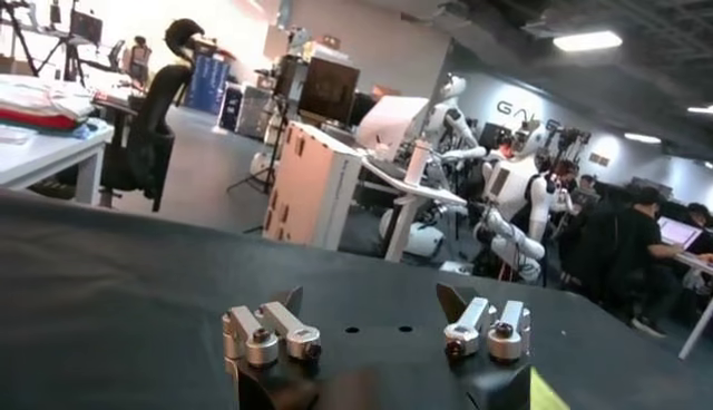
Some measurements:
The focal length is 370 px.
closer to camera (the point at (x=544, y=46) vs the point at (x=350, y=76)): the point at (x=350, y=76)
the point at (x=220, y=281) or the point at (x=523, y=47) in front: the point at (x=220, y=281)
distance the point at (x=544, y=46) to the point at (x=350, y=76): 18.9 feet
larger camera distance the point at (x=167, y=236) or the point at (x=379, y=108): the point at (x=379, y=108)
